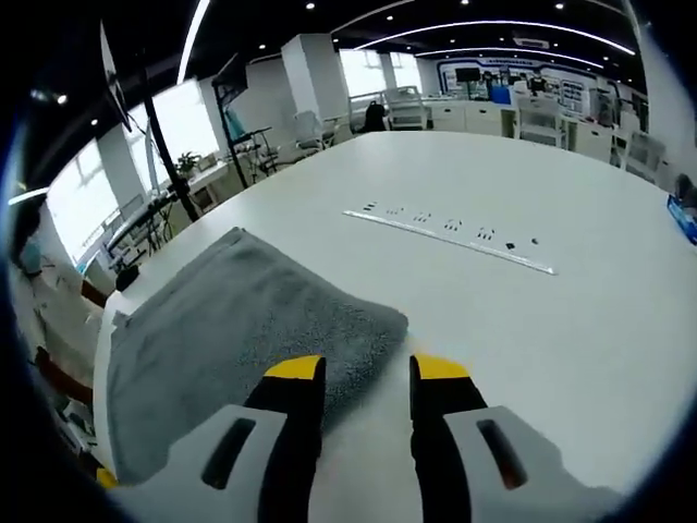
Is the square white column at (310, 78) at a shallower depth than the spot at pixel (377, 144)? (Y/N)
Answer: N
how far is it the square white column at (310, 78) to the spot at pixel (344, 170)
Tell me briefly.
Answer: 3926 mm or so.
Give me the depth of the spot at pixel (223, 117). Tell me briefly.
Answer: About 1308 mm from the camera.
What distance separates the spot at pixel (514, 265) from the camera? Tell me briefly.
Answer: The depth is 185 mm.
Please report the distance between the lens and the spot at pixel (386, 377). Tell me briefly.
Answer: 138 mm from the camera.
